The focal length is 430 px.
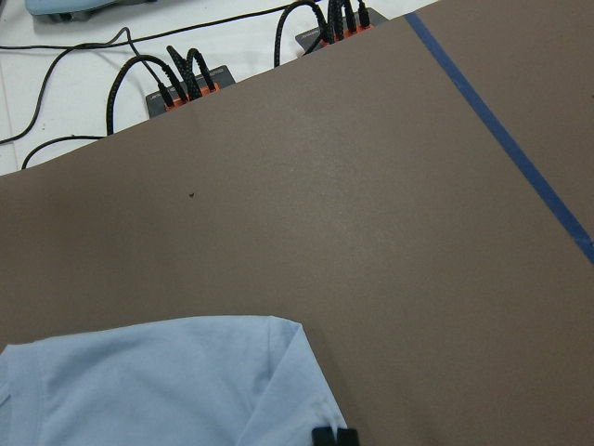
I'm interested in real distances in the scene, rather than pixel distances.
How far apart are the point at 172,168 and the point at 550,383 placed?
0.276m

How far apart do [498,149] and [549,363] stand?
142 mm

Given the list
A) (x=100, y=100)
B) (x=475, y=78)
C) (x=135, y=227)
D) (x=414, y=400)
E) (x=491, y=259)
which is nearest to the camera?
(x=414, y=400)

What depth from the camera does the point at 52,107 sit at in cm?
48.4

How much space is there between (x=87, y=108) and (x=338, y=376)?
407mm

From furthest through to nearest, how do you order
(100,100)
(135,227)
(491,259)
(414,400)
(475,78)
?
(100,100) > (475,78) > (135,227) > (491,259) > (414,400)

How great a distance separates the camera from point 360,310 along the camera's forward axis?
261 mm

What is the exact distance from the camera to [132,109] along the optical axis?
0.467 m

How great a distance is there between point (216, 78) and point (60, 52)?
22.0cm

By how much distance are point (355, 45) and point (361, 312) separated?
8.54 inches

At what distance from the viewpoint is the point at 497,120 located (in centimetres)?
30.7

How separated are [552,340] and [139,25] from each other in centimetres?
53.5

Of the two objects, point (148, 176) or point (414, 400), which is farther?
point (148, 176)

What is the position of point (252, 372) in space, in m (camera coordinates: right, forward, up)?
(-0.026, 0.249, -0.087)

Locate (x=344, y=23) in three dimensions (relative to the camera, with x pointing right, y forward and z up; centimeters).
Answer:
(4.9, 45.5, 21.0)

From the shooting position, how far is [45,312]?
10.95 inches

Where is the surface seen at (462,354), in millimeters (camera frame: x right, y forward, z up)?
(94, 246, -76)

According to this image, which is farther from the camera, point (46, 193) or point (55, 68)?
point (55, 68)

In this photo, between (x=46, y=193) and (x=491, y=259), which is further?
(x=46, y=193)

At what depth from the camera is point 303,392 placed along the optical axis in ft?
0.766

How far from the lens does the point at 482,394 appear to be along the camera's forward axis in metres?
0.236

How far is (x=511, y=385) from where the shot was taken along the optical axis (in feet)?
0.777

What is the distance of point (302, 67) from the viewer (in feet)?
1.129
